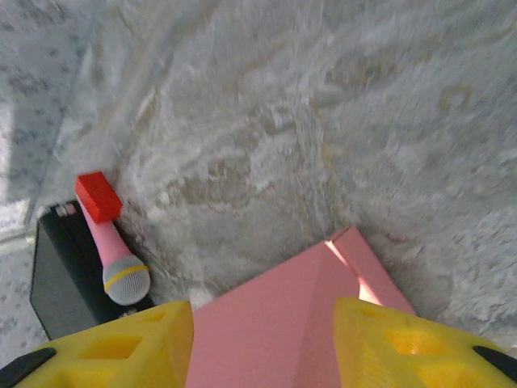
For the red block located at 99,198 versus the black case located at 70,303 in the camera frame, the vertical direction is up.
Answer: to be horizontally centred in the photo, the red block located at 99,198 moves right.
